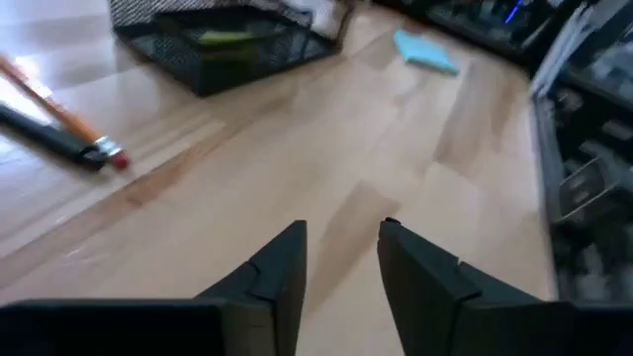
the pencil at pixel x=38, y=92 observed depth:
18.6 cm
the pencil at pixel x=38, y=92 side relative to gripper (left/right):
left
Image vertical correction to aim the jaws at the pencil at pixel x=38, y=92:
up
